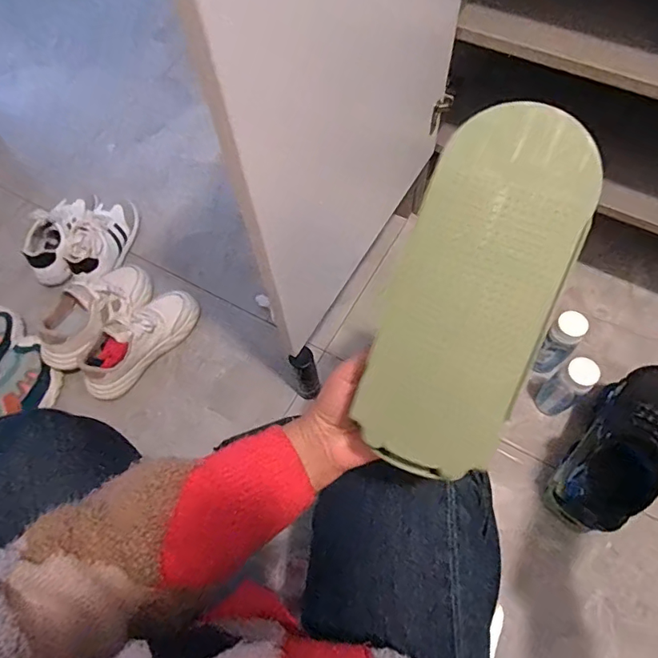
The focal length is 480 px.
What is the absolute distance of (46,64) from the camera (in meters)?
1.37

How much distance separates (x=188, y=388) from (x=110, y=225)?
15.70 inches

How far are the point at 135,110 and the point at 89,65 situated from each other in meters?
0.22

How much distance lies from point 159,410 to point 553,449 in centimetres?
69.4

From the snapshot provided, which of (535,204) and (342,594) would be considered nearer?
(535,204)

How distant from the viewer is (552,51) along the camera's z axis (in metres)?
0.69

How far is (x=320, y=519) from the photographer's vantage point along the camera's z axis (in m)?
0.51

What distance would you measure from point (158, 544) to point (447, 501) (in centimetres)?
24.4

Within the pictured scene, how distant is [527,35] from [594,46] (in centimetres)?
9.3

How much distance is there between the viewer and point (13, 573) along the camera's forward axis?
299 millimetres

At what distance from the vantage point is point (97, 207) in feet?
3.50

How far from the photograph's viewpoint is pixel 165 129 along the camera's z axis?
1.20 metres

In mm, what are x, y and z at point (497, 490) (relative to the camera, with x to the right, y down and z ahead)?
(281, 269, 805)

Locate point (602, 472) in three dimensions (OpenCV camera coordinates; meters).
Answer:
(0.366, 0.192, 0.645)

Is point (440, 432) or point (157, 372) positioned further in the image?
point (157, 372)

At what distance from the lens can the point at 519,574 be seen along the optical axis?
756mm

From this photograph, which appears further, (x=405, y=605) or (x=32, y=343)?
(x=32, y=343)

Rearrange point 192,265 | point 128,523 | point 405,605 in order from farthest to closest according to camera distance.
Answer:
point 192,265
point 405,605
point 128,523

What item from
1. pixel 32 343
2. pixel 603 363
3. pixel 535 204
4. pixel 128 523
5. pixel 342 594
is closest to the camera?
pixel 535 204

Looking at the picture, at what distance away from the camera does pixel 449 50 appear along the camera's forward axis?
697 mm

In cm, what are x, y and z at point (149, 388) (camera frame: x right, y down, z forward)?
(-33.6, 11.1, 90.1)

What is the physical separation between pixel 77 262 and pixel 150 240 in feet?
0.53

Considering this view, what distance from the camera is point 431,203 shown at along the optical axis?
29.6cm
